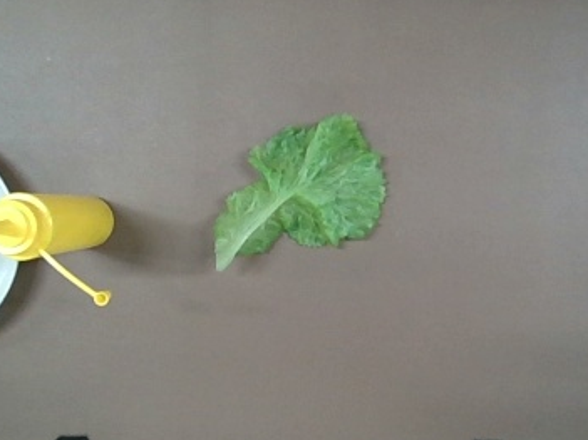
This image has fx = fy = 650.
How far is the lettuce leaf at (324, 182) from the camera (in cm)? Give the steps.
Real span ≈ 14.1 cm
Endpoints: (227, 203), (381, 170)
Span in the image = √((381 - 227)² + (203 - 170)²) = 157 px
Distance from the camera = focal length · real span / span in the image = 650 · 14.1 / 157 = 58.4 cm
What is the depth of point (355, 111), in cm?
58.9
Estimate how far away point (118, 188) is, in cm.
59.1
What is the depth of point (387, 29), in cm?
58.5
